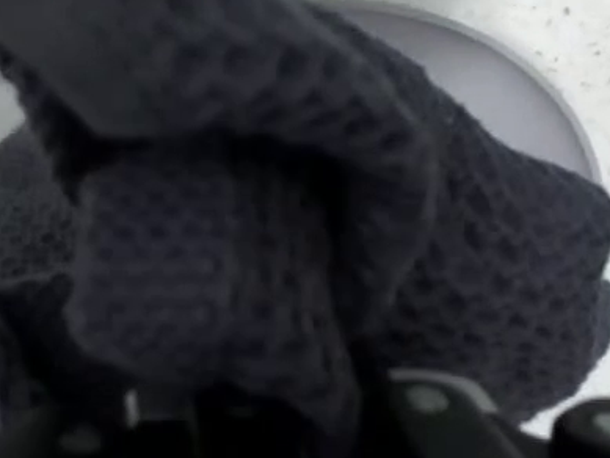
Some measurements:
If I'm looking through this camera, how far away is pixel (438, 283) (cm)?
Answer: 15.8 cm.
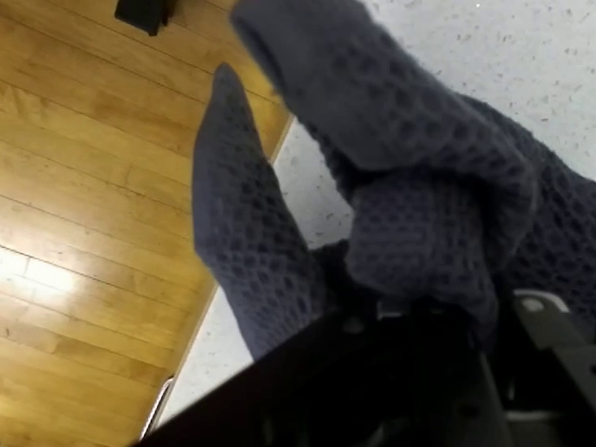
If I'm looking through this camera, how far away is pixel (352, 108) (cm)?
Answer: 11.6 cm.
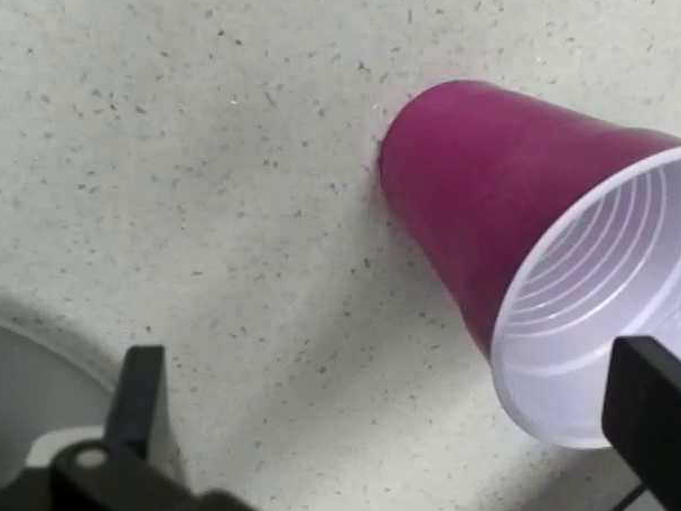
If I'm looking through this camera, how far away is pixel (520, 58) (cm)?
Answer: 31.5 cm.
